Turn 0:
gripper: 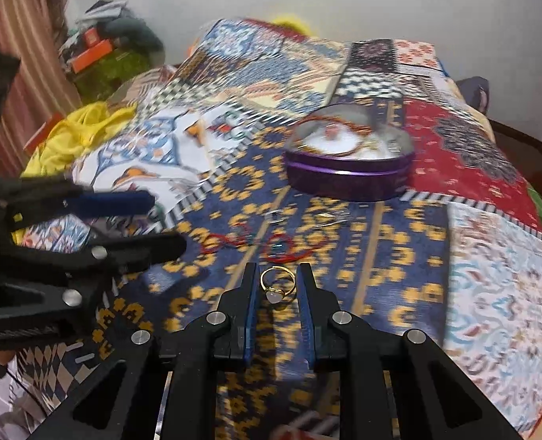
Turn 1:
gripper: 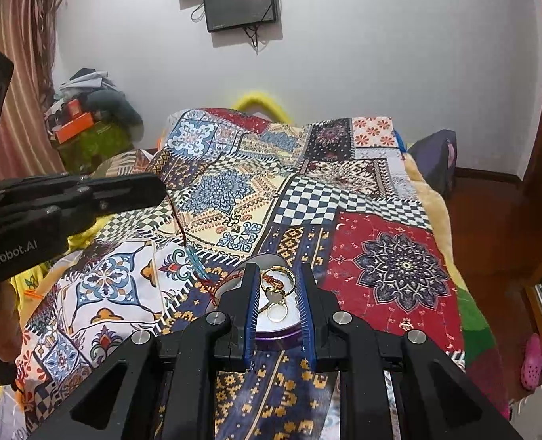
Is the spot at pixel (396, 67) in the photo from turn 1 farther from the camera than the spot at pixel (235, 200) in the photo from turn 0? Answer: Yes
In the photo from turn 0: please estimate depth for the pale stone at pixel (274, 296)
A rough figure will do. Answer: About 13 cm
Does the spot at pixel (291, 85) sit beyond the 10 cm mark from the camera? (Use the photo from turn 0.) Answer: Yes
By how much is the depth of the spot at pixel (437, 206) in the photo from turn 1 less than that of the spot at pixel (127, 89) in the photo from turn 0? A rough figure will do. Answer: 50 cm
